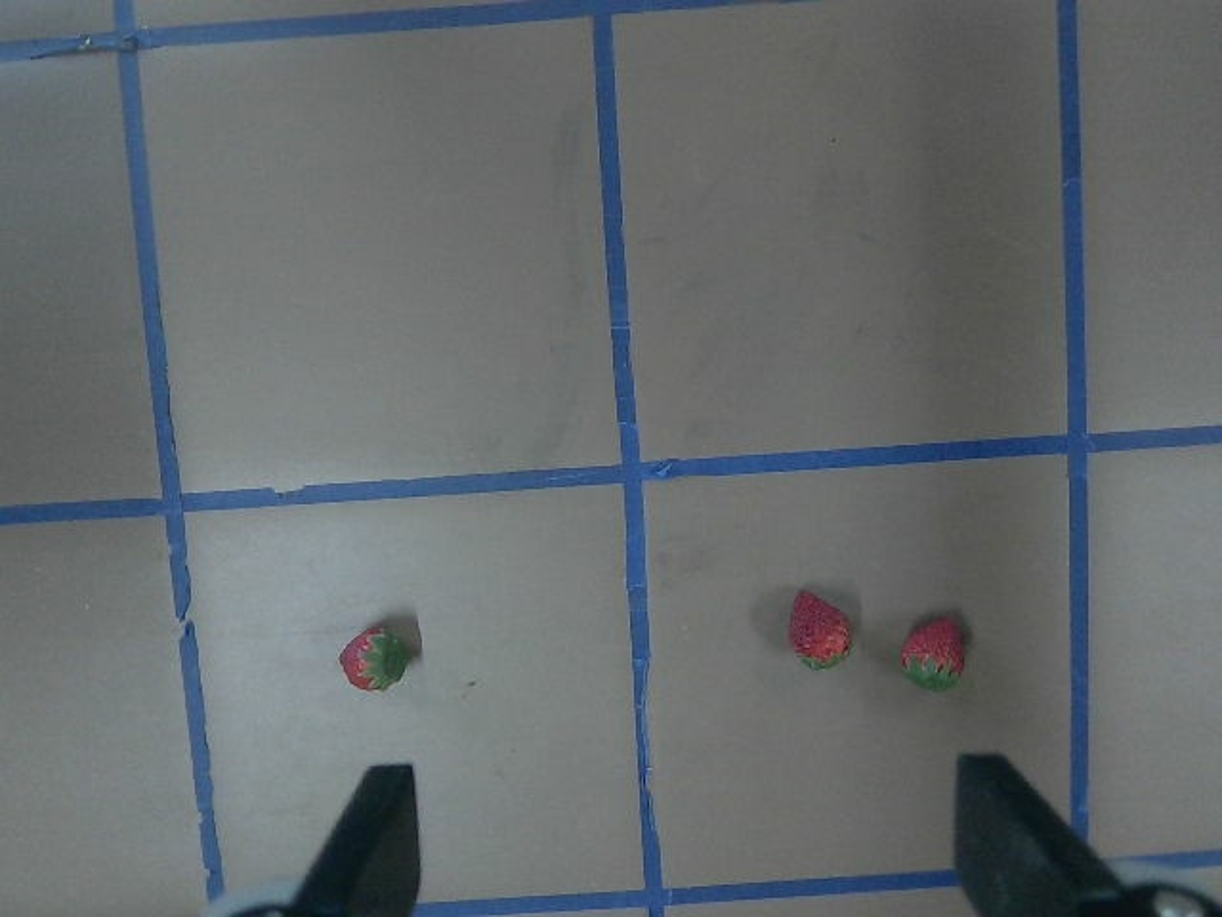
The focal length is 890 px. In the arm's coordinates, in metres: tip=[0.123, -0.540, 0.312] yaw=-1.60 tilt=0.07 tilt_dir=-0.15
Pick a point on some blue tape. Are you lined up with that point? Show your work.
Blue tape: at (1066, 142)
Spot straight below the gripper: (638, 550)
Gap right in the picture ≈ 0.223 m
Gap up in the picture ≈ 0.207 m
Picture right, in the arm's axes = (cos(yaw), sin(yaw)) = (cos(-1.60), sin(-1.60)) = (-0.029, -1.000)
Picture up, in the arm's axes = (-sin(yaw), cos(yaw)) = (1.000, -0.029)
Move = gap right · picture right + gap up · picture up = 0.223 · (-0.029, -1.000) + 0.207 · (1.000, -0.029) = (0.201, -0.229) m
Target = tip + move = (0.123, -0.540) + (0.201, -0.229) = (0.324, -0.769) m
Distance to move = √(0.201² + (-0.229)²) = 0.305 m
Lined up (within 0.02 m)? 0.305 ≥ 0.02, so no
